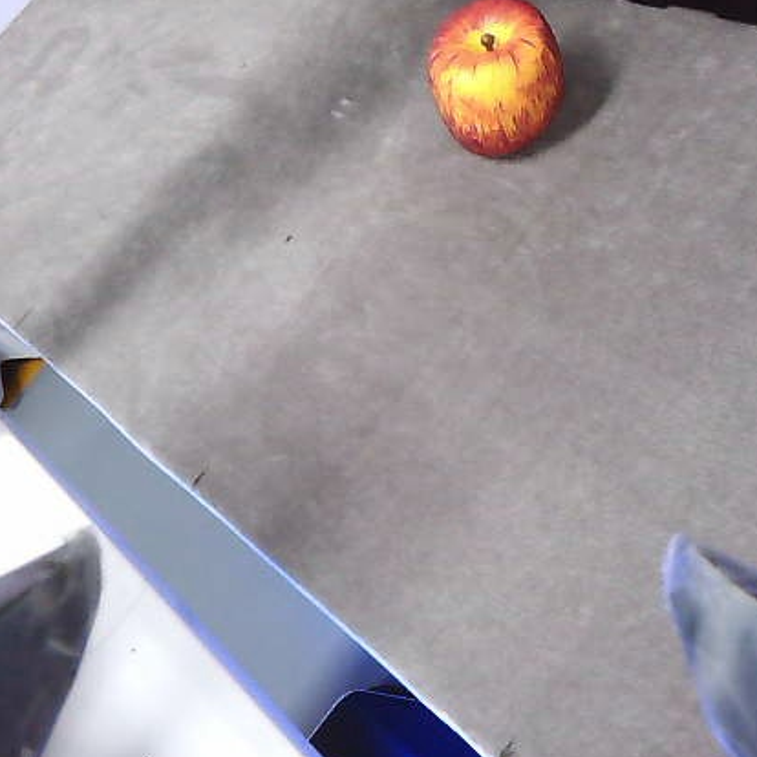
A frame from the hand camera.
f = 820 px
1. move needed by the fingertips to reach the apple located at [494, 63], gripper frame
5.3 centimeters right, 8.0 centimeters up and 32.5 centimeters forward, relative to the hand.
